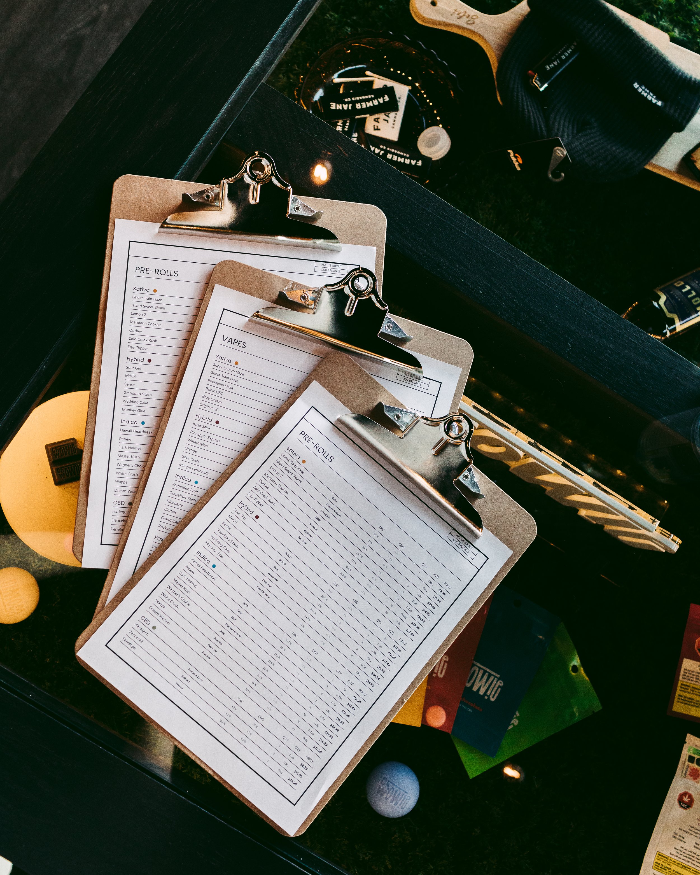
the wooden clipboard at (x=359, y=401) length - 31.6 centimeters
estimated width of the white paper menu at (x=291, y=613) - 21.4 centimeters
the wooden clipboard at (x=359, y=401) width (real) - 21.9 centimeters
